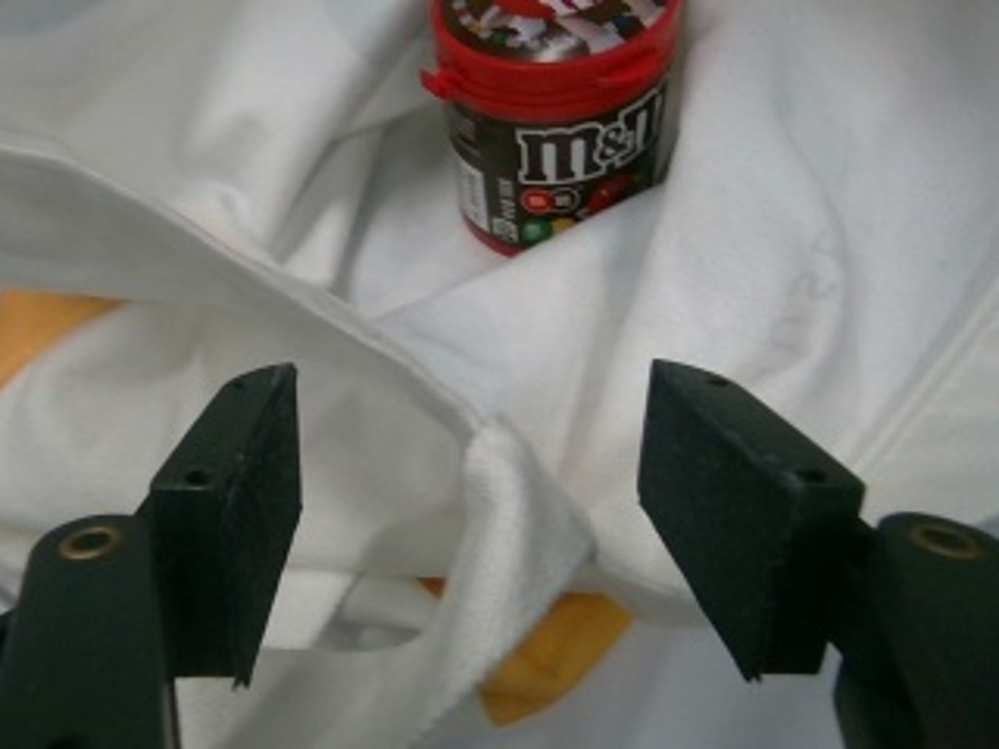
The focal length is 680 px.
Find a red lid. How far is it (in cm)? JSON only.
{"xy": [541, 57], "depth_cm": 16.4}
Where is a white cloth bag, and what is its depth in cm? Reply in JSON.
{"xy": [176, 157], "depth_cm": 20.3}
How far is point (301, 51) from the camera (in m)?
0.20
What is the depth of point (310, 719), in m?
0.15
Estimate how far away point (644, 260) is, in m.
0.18
